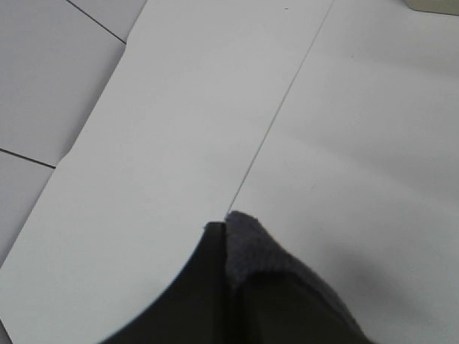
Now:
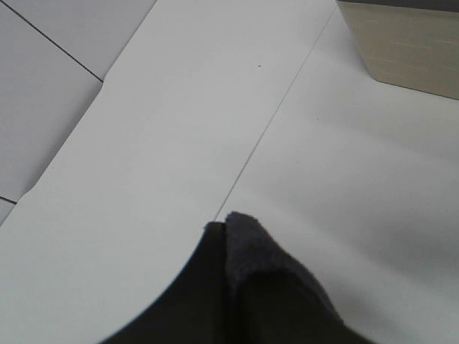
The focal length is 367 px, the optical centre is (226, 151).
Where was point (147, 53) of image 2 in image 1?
[167, 9]
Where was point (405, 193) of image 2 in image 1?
[450, 123]
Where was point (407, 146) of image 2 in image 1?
[450, 75]
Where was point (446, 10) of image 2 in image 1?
out of view
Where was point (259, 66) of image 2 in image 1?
[286, 8]
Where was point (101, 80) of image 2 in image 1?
[124, 42]
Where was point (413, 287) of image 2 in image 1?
out of view
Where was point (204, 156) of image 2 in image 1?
[235, 106]
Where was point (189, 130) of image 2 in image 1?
[217, 82]
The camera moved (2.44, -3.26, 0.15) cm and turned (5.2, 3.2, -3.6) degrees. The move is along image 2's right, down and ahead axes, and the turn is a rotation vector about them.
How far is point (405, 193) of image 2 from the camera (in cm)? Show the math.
Match in image 1: (450, 123)
Lens distortion: small
With the camera's turn undone = (450, 123) rotated by (-5.2, -3.2, 3.6) degrees = (423, 170)
Shift in y = 170 − 193 = -23 px
Pixels from centre = 170 − 151 = 19 px
Depth = (focal length × move down − pixels from centre × move ahead) / shift = (367 × (-3.26) − 19 × 0.15) / (-23) = (-1196.42 − 2.85) / (-23) = -1199.27 / (-23) = 52.1 cm
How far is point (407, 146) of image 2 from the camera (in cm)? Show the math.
Match in image 1: (450, 75)
Lens distortion: small
With the camera's turn undone = (450, 75) rotated by (-5.2, -3.2, 3.6) degrees = (423, 124)
Shift in y = 124 − 146 = -22 px
Pixels from centre = 124 − 151 = -27 px
Depth = (focal length × move down − pixels from centre × move ahead) / shift = (367 × (-3.26) − (-27) × 0.15) / (-22) = (-1196.42 − (-4.05)) / (-22) = -1192.37 / (-22) = 54.2 cm
